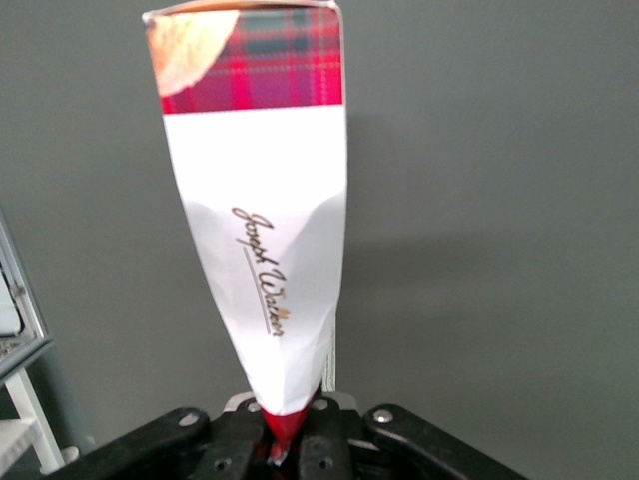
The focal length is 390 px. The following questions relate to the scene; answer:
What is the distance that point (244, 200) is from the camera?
77 millimetres

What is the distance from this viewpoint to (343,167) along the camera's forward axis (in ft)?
0.260

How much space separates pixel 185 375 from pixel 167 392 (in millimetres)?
23

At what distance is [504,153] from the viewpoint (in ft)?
0.748

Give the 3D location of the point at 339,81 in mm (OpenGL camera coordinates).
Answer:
(3, 31, -74)

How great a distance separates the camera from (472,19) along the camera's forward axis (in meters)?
0.205

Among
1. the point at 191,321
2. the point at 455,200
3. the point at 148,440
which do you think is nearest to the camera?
the point at 148,440

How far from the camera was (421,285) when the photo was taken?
0.850 ft

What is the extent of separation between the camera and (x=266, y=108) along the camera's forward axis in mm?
72

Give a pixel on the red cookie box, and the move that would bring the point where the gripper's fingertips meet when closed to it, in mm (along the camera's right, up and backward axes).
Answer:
[261,215], offset (0, 58, 85)

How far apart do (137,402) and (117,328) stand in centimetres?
6.5

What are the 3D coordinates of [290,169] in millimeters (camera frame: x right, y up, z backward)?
(-6, 15, -75)

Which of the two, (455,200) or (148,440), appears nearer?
(148,440)

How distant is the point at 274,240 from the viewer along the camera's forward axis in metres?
0.080

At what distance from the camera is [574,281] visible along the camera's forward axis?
255 mm

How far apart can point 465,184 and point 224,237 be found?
0.627 ft

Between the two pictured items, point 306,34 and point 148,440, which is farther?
point 148,440

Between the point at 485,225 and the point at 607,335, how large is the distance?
12.4 cm
